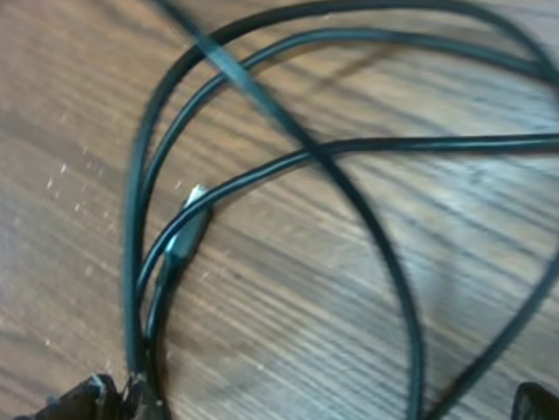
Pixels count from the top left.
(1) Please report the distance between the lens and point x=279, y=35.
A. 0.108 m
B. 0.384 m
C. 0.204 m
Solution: C
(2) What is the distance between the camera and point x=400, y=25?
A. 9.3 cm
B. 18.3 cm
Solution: B
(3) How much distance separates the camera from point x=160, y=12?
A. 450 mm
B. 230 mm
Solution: B
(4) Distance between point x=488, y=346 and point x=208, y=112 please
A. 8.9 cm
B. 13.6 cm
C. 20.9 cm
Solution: B
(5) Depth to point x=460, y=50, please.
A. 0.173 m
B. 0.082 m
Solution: A
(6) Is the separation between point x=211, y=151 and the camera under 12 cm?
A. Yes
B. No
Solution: B
